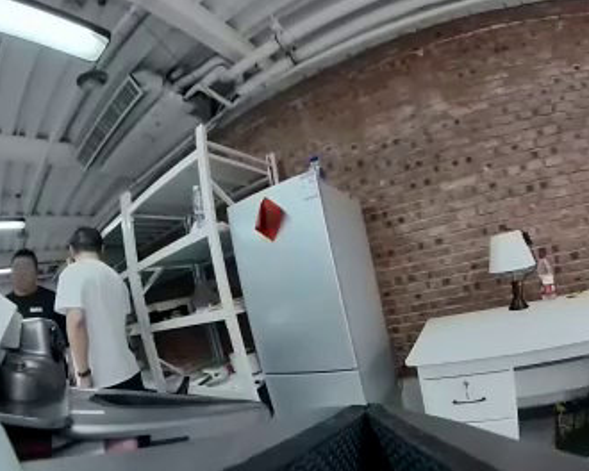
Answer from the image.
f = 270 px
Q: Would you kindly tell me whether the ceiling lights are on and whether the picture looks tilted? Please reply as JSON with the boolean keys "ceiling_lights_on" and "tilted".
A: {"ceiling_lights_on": true, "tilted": true}
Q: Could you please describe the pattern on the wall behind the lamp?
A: The wall has a pattern of reddish-brown bricks with scattered darker ones.
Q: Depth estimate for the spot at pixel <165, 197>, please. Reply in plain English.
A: The range from the camera to the spot at pixel <165, 197> is 1.8 m.
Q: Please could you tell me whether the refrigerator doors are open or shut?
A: They are shut.
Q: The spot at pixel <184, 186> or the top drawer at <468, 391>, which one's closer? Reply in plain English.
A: Weighing the top drawer at <468, 391> against the spot at pixel <184, 186> for camera distance, the nearer is the top drawer at <468, 391>.
